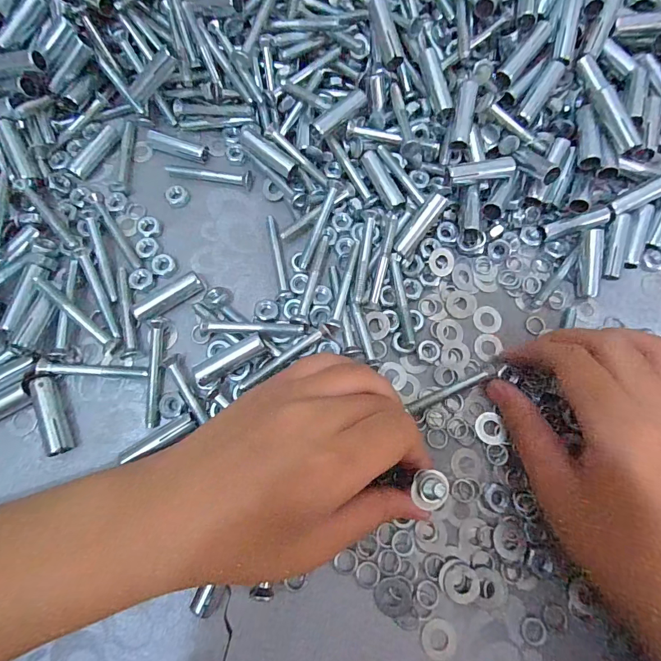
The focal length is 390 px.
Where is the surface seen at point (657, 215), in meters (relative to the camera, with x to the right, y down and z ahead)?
(0.200, -0.071, 0.237)

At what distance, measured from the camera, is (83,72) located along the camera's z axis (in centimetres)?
23.9

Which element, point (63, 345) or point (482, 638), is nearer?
point (482, 638)

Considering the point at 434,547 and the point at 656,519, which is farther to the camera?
the point at 434,547

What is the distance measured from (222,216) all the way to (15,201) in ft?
0.40

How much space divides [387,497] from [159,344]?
0.14m

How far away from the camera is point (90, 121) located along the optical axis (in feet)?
0.81

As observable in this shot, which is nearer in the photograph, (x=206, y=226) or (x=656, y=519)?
(x=656, y=519)

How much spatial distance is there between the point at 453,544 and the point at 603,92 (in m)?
0.26

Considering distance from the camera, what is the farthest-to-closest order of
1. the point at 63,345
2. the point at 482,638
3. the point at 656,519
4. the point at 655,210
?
1. the point at 655,210
2. the point at 63,345
3. the point at 482,638
4. the point at 656,519

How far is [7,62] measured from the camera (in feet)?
0.74

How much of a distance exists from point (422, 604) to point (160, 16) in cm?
36.8

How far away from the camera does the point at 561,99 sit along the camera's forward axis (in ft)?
0.77

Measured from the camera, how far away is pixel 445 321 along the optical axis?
23.1 cm

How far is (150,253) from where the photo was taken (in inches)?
9.15

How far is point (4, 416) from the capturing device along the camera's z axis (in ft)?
0.67

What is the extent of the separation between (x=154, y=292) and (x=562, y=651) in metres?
0.27

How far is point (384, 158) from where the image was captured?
23.2 centimetres

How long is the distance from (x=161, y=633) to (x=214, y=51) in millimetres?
313

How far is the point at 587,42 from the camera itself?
0.740ft

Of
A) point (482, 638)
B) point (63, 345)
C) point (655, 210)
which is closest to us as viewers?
point (482, 638)

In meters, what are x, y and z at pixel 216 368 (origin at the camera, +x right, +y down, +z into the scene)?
(-0.059, 0.019, 0.205)

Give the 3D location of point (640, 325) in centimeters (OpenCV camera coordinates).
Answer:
(18.5, -0.4, 23.5)
